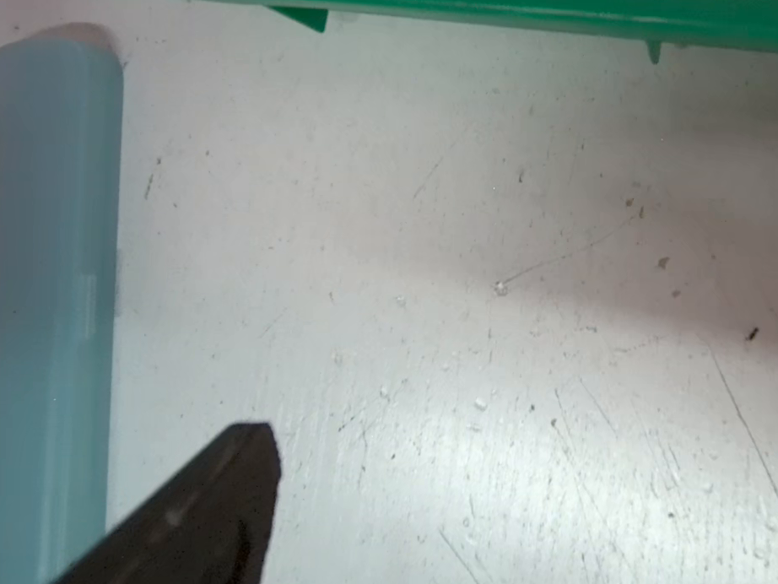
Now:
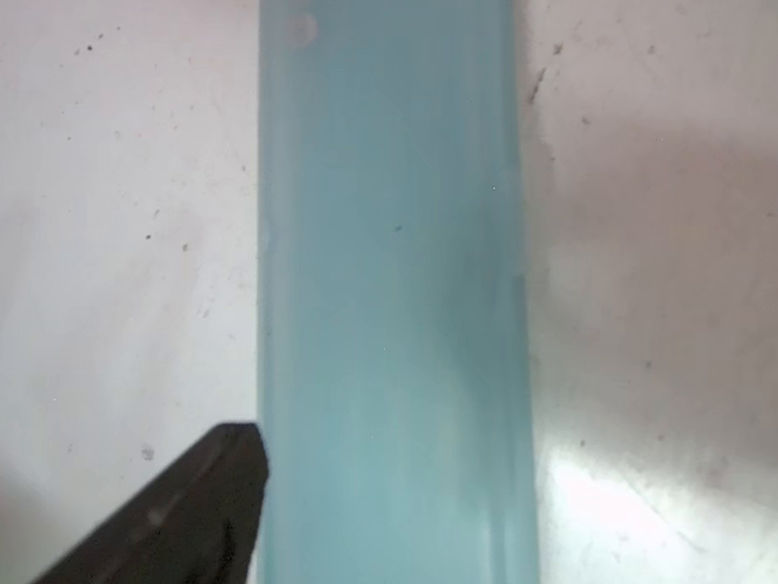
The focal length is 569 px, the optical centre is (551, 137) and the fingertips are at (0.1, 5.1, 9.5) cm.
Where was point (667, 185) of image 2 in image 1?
[219, 238]
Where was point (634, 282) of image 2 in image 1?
[203, 303]
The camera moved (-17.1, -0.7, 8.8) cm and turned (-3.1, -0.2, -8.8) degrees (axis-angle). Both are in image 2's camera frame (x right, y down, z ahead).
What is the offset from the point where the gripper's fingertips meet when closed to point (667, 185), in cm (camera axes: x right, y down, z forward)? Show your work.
Same point in image 1: (219, 238)
Lens distortion: small
With the camera's turn undone = (219, 238) rotated by (3.1, 0.2, 8.8) degrees = (214, 155)
Disparity in x = 214 − 667 = -453 px
Pixels from centre = 214 − 551 = -337 px
Depth = (focal length × move right − pixels from centre × move ahead) / disparity = (569 × (-17.1) − (-337) × 8.8) / (-453) = (-9729.9 − (-2965.6)) / (-453) = -6764.3 / (-453) = 14.9 cm
Right of the camera = (x − centre x) × depth / focal length = (667 − 551) × 14.9 / 569 = 3.0 cm
Down from the camera = (y − centre y) × depth / focal length = (185 − 137) × 14.9 / 569 = 1.3 cm
From the fingertips = (right, down, depth) − fingertips = (3.0, 1.3, 14.9) − (0.1, 5.1, 9.5) = (2.9, -3.8, 5.4) cm
If I closed now, would that point be between the fingertips? no
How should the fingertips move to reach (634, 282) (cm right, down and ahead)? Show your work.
Same point in image 1: (203, 303)
Lens distortion: small
With the camera's turn undone = (203, 303) rotated by (3.1, 0.2, 8.8) degrees = (191, 216)
Disparity in x = 191 − 634 = -443 px
Pixels from centre = 191 − 551 = -360 px
Depth = (focal length × move right − pixels from centre × move ahead) / disparity = (569 × (-17.1) − (-360) × 8.8) / (-443) = (-9729.9 − (-3168)) / (-443) = -6561.9 / (-443) = 14.8 cm
Right of the camera ≈ 2.2 cm
Down from the camera ≈ 3.5 cm
From the fingertips = (right, down, depth) − fingertips = (2.2, 3.5, 14.8) − (0.1, 5.1, 9.5) = (2.1, -1.6, 5.3) cm
If I closed now, would that point be between the fingertips? no
